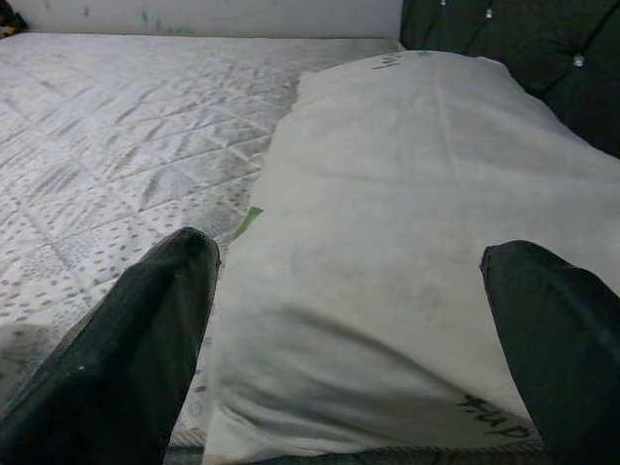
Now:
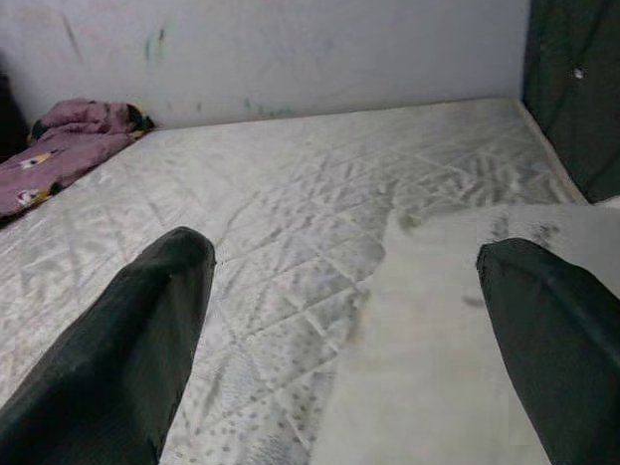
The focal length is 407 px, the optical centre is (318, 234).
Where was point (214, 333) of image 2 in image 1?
[143, 159]
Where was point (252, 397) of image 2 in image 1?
[189, 191]
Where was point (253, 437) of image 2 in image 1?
[195, 210]
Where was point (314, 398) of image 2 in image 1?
[246, 190]
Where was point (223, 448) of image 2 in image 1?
[168, 216]
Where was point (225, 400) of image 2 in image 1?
[163, 193]
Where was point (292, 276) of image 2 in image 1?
[212, 128]
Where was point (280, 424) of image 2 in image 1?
[218, 203]
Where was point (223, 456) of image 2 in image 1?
[169, 220]
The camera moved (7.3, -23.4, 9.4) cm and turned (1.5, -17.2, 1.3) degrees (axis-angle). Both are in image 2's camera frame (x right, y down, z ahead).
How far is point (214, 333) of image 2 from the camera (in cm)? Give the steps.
Same point in image 1: (143, 159)
Lens distortion: small
Without the rotation = (143, 159) rotated by (-1.5, 17.2, -1.3) degrees = (274, 178)
Parallax in y = 178 − 333 = -155 px
Pixels from centre = 178 − 234 = -56 px
Depth = (focal length × move down − pixels from centre × move ahead) ÷ parallax = (407 × (-23.4) − (-56) × 9.4) ÷ (-155) = (-9523.8 − (-526.4)) ÷ (-155) = -8997.4 ÷ (-155) = 58.0 cm
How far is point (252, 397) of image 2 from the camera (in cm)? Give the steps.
Same point in image 1: (189, 191)
Lens distortion: small
Without the rotation = (189, 191) rotated by (-1.5, 17.2, -1.3) degrees = (315, 205)
Parallax in y = 205 − 397 = -192 px
Pixels from centre = 205 − 234 = -29 px
Depth = (focal length × move down − pixels from centre × move ahead) ÷ parallax = (407 × (-23.4) − (-29) × 9.4) ÷ (-192) = (-9523.8 − (-272.6)) ÷ (-192) = -9251.2 ÷ (-192) = 48.2 cm
